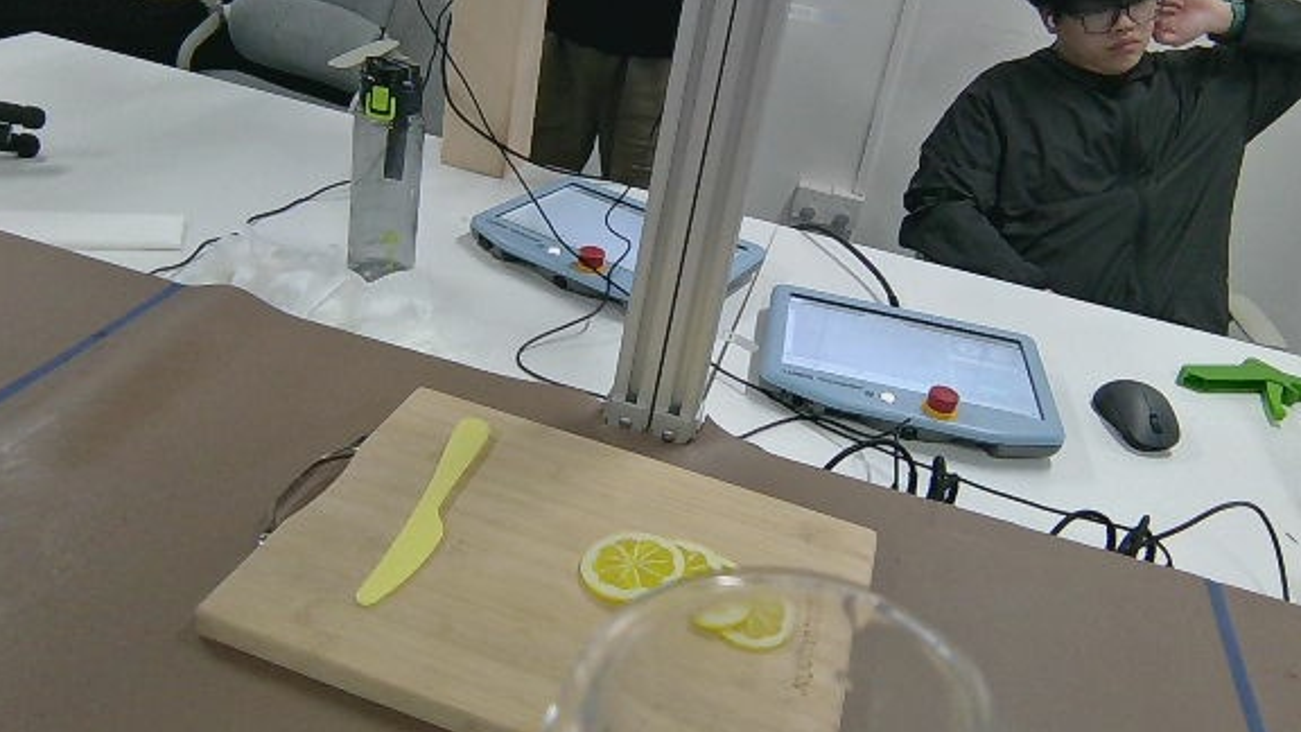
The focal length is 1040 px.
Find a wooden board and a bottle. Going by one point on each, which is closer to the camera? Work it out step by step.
Wooden board: pixel (470, 651), depth ≈ 53.4 cm
Bottle: pixel (385, 195), depth ≈ 105.5 cm
Compare the depths: 53.4 < 105.5
Answer: wooden board
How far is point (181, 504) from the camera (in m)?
0.61
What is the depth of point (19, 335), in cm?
73.7
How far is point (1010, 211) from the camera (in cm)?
173.9
